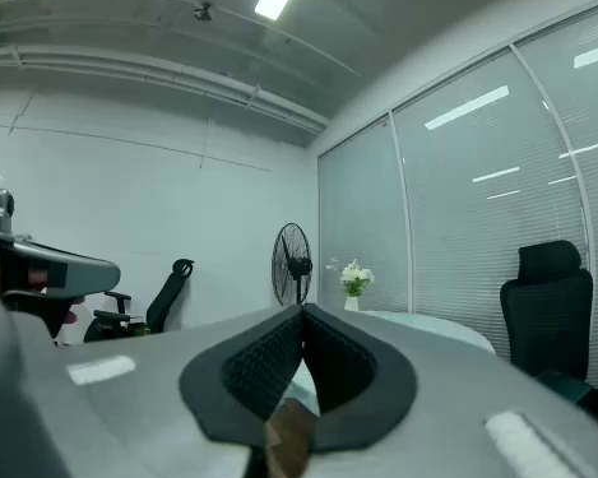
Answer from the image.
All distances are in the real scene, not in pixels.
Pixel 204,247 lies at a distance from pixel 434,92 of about 247 centimetres.
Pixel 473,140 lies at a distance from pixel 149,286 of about 281 centimetres.
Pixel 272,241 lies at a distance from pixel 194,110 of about 182 centimetres.
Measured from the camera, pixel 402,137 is 131 centimetres away.
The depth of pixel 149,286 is 156 centimetres.
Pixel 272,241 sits 221 centimetres from the camera.
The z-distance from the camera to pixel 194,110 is 179 centimetres.
